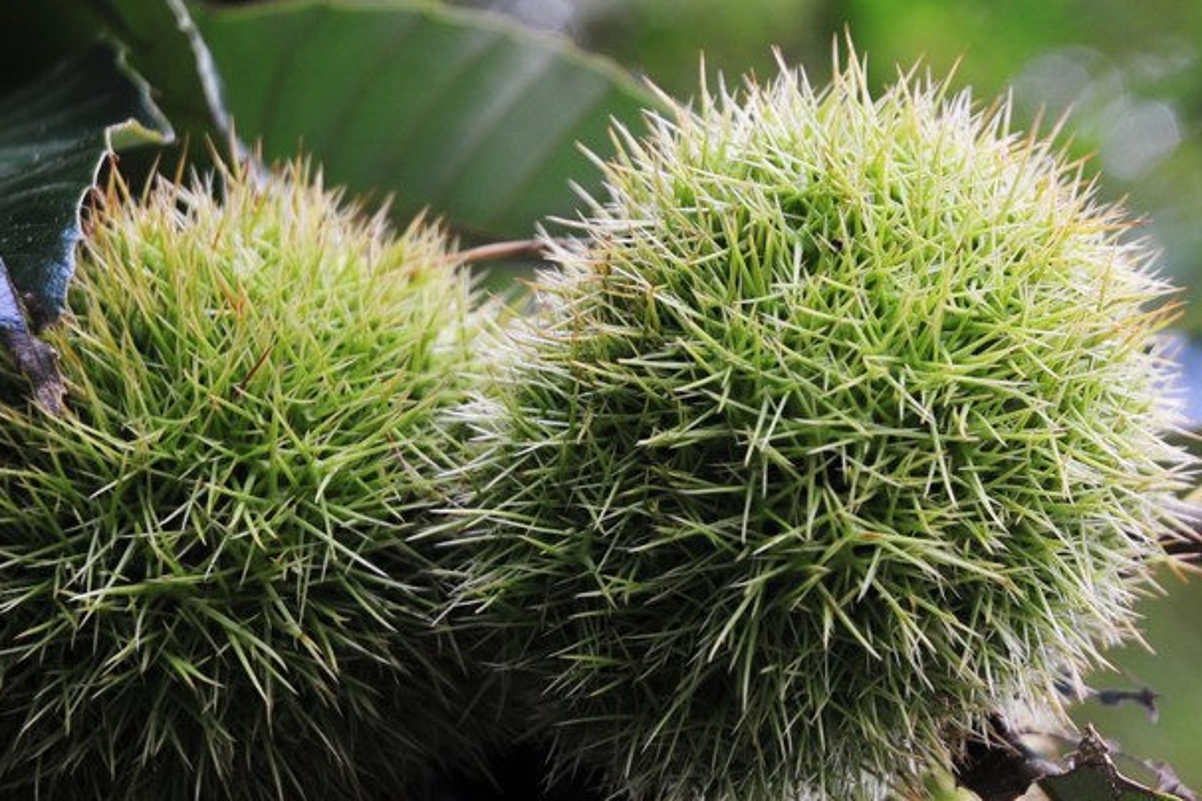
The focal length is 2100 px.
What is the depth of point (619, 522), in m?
0.183
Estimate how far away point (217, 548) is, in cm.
18.5
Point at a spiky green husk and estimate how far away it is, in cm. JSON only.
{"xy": [818, 457], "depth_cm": 18.1}
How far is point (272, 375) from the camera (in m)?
0.187
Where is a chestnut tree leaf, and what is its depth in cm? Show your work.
Pixel: (423, 102)
Edges: (211, 50), (605, 147)
Size in pixels = √((605 − 211)² + (147 − 50)²) = 406 px
Real size ≈ 4.7 cm
Depth = focal length × real size / size in pixels = 2100 × 4.7 / 406 = 24.3 cm
